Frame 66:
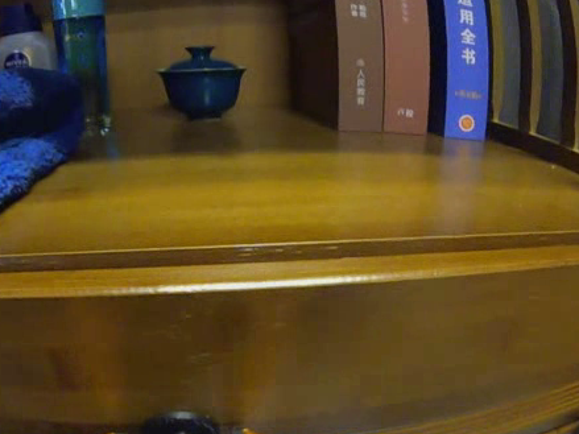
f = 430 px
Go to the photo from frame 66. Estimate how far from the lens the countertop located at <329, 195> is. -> Maybe 16.8 centimeters.
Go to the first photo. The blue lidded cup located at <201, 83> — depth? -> 31.4 centimeters.
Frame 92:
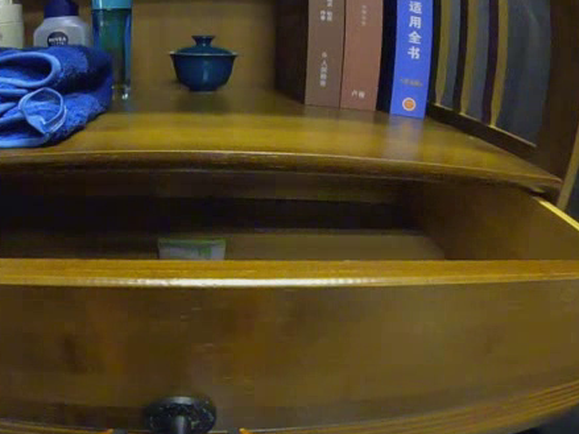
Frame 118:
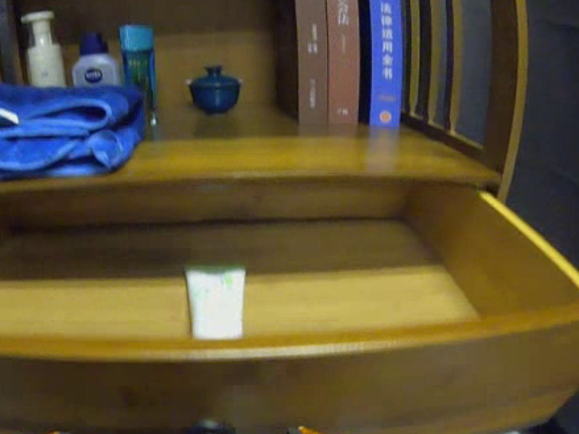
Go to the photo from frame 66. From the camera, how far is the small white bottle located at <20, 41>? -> The camera is 27.2 centimeters from the small white bottle located at <20, 41>.
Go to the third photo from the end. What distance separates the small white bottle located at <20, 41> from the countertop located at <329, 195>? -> Somewhere around 29.1 centimeters.
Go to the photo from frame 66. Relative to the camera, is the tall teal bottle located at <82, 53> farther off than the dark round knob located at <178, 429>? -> Yes.
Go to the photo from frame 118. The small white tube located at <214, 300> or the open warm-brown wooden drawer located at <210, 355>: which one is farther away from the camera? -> Probably the small white tube.
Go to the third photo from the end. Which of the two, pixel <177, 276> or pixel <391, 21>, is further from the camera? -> Pixel <391, 21> is more distant.
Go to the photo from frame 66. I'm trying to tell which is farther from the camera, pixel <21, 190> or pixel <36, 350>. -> Probably pixel <21, 190>.
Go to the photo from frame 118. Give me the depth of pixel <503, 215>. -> Roughly 33.9 centimeters.
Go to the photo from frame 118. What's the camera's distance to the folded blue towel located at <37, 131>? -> I'd estimate 30.1 centimeters.
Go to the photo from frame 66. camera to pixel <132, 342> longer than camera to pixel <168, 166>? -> No.
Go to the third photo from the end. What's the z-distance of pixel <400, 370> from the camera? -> It's 13.3 centimeters away.
